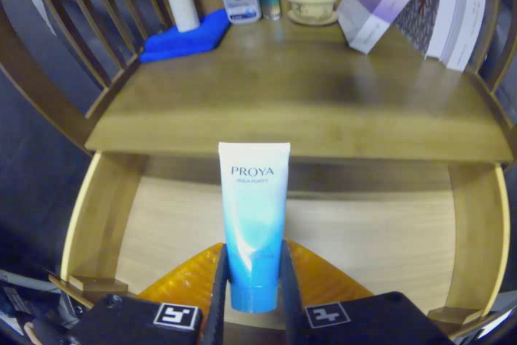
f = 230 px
Operator: What's the grasp width for the white-and-blue plastic cosmetic tube?
1. 22 mm
2. 33 mm
3. 15 mm
4. 48 mm
Robot: 2.
Operator: Compare the white-and-blue plastic cosmetic tube with the pulled-open wooden drawer: which one is closer to the camera?
1. the pulled-open wooden drawer
2. the white-and-blue plastic cosmetic tube
Robot: 2.
Operator: Estimate how far from the lens the brown wooden countertop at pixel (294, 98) is.
1. 116 mm
2. 231 mm
Robot: 2.
